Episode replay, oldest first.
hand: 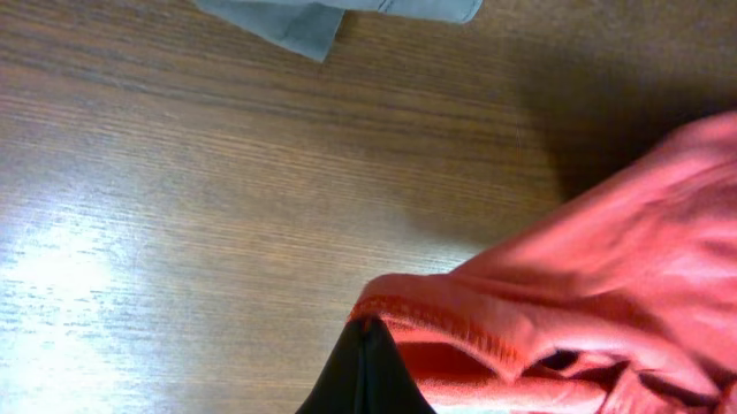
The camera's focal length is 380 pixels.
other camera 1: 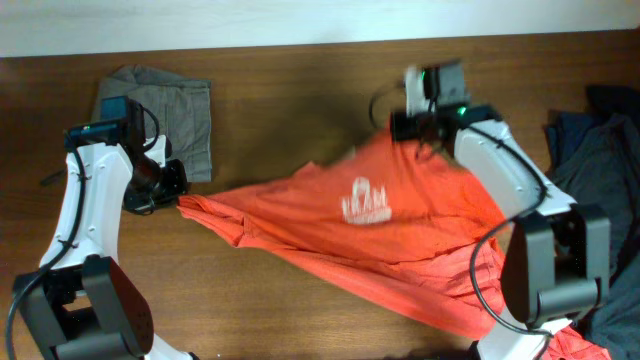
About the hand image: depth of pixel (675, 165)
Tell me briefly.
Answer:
177 mm, roughly.
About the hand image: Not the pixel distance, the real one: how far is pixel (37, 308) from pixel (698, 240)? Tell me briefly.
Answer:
358 mm or so.
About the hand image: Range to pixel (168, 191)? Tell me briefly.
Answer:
It's 186 mm away.
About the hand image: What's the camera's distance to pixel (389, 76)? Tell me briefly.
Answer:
Roughly 174 mm from the viewpoint.
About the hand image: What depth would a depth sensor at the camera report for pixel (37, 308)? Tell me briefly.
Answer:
It's about 206 mm away.
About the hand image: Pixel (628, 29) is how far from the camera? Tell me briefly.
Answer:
The depth is 177 mm.
